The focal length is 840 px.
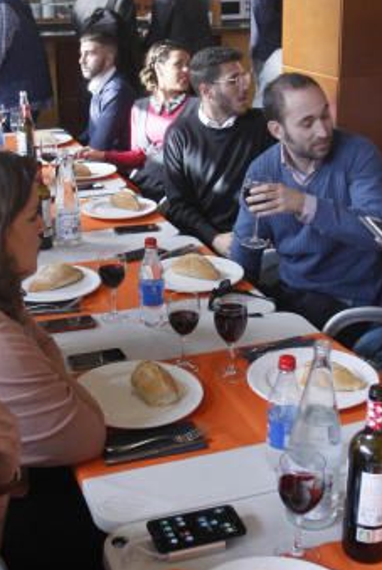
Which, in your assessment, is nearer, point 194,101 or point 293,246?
point 293,246

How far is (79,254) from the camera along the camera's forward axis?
2861 millimetres

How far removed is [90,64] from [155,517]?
138 inches

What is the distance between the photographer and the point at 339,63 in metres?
3.91

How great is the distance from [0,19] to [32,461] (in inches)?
163

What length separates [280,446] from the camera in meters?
1.65

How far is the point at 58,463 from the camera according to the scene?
162 cm

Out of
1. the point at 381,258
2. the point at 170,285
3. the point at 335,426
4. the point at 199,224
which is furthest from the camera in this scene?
the point at 199,224

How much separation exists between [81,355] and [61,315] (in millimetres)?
343

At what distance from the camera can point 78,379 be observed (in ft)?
6.36

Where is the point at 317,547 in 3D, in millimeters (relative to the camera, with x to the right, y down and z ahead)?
(204, 426, 1373)

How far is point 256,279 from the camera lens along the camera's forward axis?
10.1 feet

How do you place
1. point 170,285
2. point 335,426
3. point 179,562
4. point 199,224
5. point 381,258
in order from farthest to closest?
point 199,224 > point 381,258 > point 170,285 > point 335,426 > point 179,562

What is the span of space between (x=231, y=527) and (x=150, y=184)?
2891mm

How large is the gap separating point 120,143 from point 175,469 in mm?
3329

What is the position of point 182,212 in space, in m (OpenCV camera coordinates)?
(-0.04, -0.31, 3.60)

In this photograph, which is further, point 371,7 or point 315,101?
point 371,7

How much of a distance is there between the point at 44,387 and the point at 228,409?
42cm

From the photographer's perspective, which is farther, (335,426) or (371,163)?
(371,163)

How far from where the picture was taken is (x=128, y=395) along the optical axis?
1.85 metres

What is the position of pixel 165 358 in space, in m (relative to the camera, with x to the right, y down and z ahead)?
(-0.06, 0.18, 2.05)

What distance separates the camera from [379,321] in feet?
9.08

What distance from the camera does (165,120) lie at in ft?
13.8
